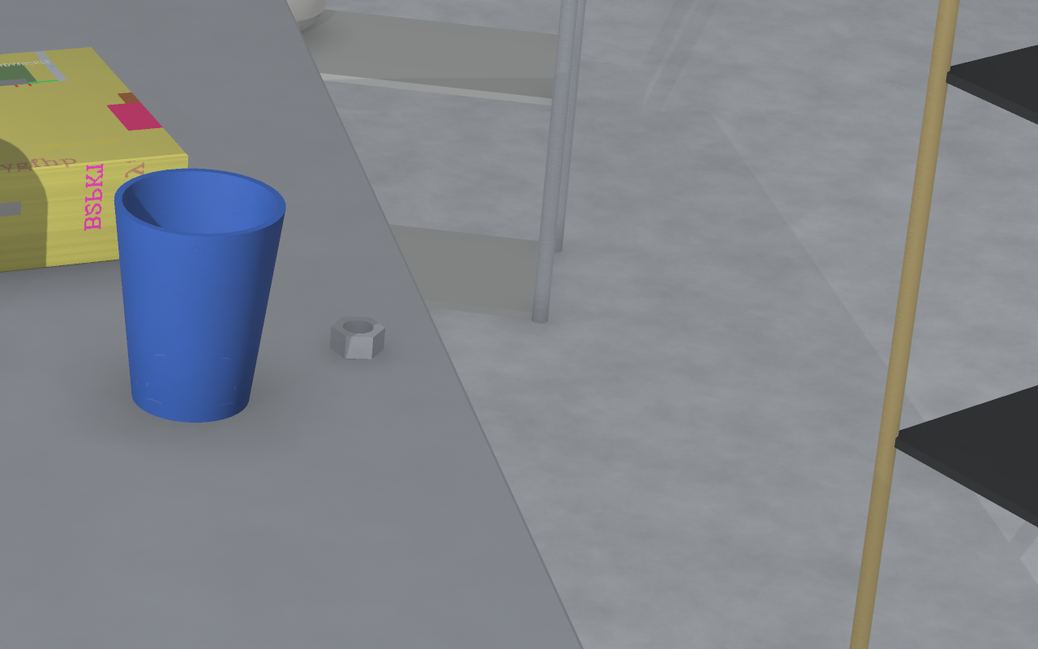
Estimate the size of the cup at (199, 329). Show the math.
True span: about 10.0 cm
Edges: (199, 169), (199, 422)
Apparent span = 422 - 169 = 253 px
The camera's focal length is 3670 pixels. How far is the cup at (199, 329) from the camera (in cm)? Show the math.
Depth = focal length * true span / apparent span = 3670 * 10.0 / 253 = 145.1 cm
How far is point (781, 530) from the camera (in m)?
3.03
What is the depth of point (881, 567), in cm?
298.4
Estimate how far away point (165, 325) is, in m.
1.41
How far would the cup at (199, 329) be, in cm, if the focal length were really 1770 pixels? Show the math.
Depth = focal length * true span / apparent span = 1770 * 10.0 / 253 = 70.0 cm
